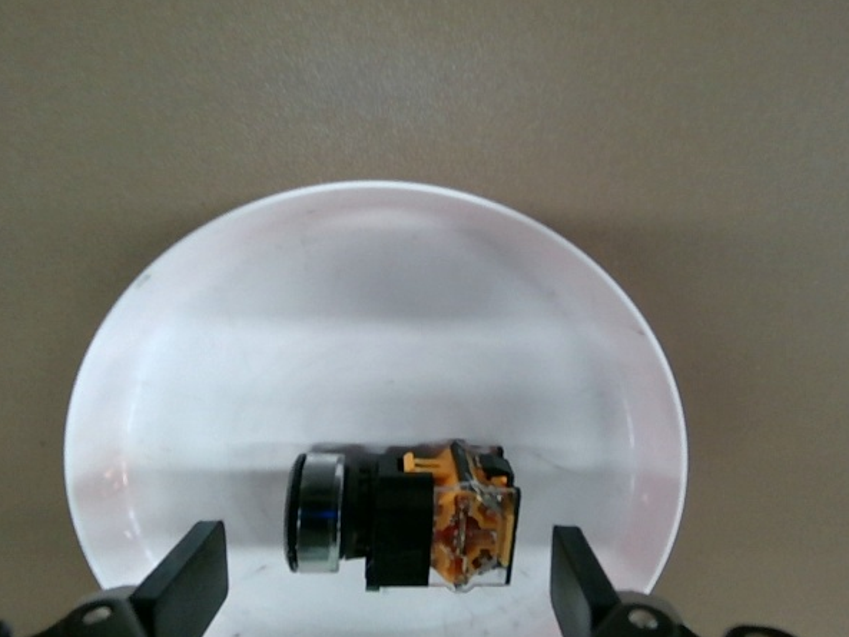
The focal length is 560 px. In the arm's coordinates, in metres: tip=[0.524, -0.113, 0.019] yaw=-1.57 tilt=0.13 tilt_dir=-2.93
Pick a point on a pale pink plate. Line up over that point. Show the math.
Pale pink plate: at (371, 307)
Going straight down, the gripper lands at: (393, 539)
Error right in the picture ≈ -0.005 m
Error up in the picture ≈ 0.066 m
Picture right, in the arm's axes = (cos(yaw), sin(yaw)) = (cos(-1.57), sin(-1.57)) = (0.001, -1.000)
Picture up, in the arm's axes = (-sin(yaw), cos(yaw)) = (1.000, 0.001)
Move = error right * picture right + error up * picture up = -0.005 * (0.001, -1.000) + 0.066 * (1.000, 0.001) = (0.066, 0.005) m
Target = tip + move = (0.524, -0.113) + (0.066, 0.005) = (0.590, -0.108) m
Length of the move = sqrt(0.066^2 + 0.005^2) = 0.066 m
Lined up before the move (within 0.02 m)? 0.066 >= 0.02, so no
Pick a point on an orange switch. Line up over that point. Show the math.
Orange switch: at (405, 514)
Going straight down, the gripper lands at: (393, 539)
Error right in the picture ≈ 0.004 m
Error up in the picture ≈ 0.012 m
Picture right, in the arm's axes = (cos(yaw), sin(yaw)) = (cos(-1.57), sin(-1.57)) = (0.001, -1.000)
Picture up, in the arm's axes = (-sin(yaw), cos(yaw)) = (1.000, 0.001)
Move = error right * picture right + error up * picture up = 0.004 * (0.001, -1.000) + 0.012 * (1.000, 0.001) = (0.012, -0.004) m
Target = tip + move = (0.524, -0.113) + (0.012, -0.004) = (0.536, -0.117) m
Length of the move = sqrt(0.012^2 + (-0.004)^2) = 0.013 m
Lined up before the move (within 0.02 m)? 0.013 < 0.02, so yes
